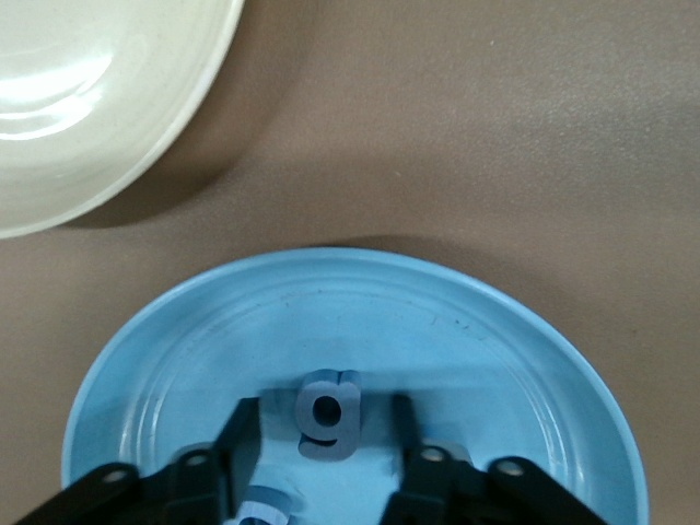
Give the horizontal offset in the image from the fingertips to the cream plate @ column 105, row 79. (in centimetres) A rough figure will do. Say it as you would aloud.
Answer:
Left: seven centimetres
What is the up/down distance the TCP must travel in the tool frame to align with the blue plate @ column 499, row 385 in centimetres? A rough figure will do. Say it as you would aloud.
Answer:
Up: two centimetres
What left-right shift would put the TCP in line with the blue plate @ column 499, row 385 in centimetres? A rough figure will do. Say it as you would aloud.
Answer:
Right: six centimetres
In the hand cam, gripper up or down to aim squarely at the cream plate @ column 105, row 79?
Answer:
Up
Depth to the cream plate @ column 105, row 79, please. (in centimetres) A rough figure will do. Say it as you would aloud.
Answer:
Fourteen centimetres
